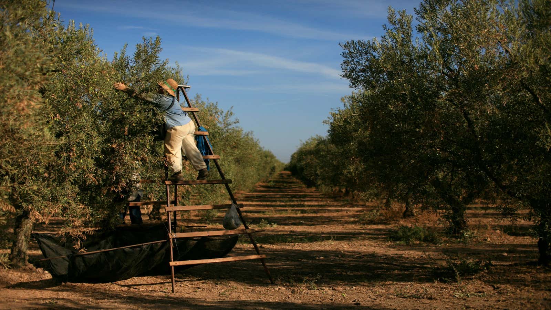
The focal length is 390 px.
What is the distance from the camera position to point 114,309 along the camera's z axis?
629 cm

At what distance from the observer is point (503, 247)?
454 inches

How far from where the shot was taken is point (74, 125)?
643 centimetres

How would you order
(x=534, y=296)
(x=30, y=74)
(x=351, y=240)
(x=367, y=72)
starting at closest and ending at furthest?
(x=30, y=74)
(x=534, y=296)
(x=367, y=72)
(x=351, y=240)

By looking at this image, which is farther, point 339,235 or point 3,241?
point 339,235

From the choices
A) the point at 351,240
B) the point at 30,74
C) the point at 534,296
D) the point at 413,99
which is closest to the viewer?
the point at 30,74

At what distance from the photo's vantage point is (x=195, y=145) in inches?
332

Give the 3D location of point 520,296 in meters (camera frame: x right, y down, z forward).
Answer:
(4.04, 2.33, 6.42)

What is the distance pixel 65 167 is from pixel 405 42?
23.1 ft

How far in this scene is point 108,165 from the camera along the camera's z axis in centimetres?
719

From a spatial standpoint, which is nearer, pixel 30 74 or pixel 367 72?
pixel 30 74

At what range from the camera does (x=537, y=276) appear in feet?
24.0

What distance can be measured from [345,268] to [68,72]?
7372mm

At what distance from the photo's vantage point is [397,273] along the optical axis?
8836 millimetres

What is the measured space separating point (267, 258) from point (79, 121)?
626 centimetres

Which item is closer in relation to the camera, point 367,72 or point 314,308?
point 314,308

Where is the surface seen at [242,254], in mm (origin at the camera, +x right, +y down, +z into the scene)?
(-973, 2908, 11406)

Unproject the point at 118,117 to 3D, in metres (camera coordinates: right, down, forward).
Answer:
(-2.87, -0.68, 7.11)

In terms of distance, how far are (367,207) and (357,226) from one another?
7.94m

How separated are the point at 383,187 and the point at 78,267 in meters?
7.24

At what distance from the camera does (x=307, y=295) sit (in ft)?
24.2

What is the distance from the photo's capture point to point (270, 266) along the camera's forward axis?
9828mm

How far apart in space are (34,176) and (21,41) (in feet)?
7.00
